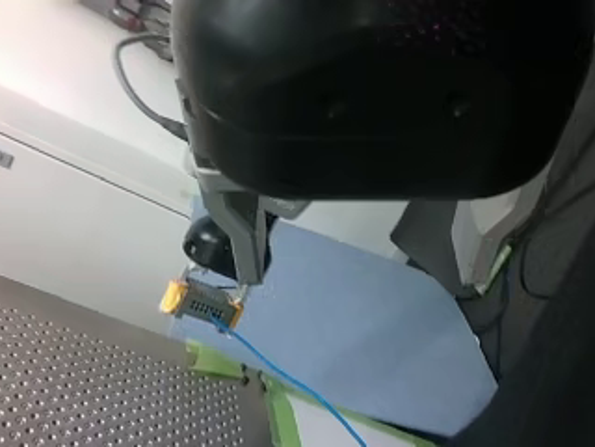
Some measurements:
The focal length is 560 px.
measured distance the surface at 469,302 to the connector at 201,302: 97 cm
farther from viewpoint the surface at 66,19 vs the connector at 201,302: The surface at 66,19
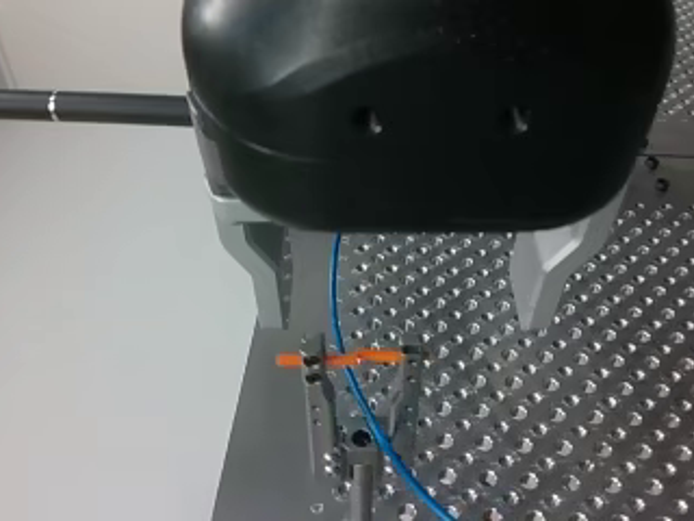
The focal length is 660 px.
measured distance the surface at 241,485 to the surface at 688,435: 23 cm
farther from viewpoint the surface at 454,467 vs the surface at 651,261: The surface at 651,261
